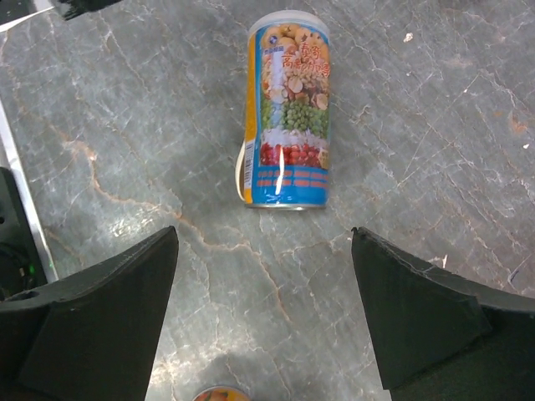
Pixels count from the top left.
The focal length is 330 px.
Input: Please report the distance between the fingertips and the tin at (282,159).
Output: 92 millimeters.
